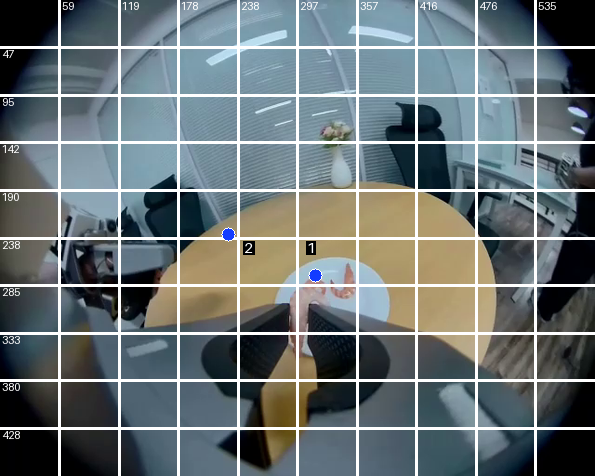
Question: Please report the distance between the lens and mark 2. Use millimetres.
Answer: 512

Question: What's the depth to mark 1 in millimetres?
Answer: 218

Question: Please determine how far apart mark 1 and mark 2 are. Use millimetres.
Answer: 428

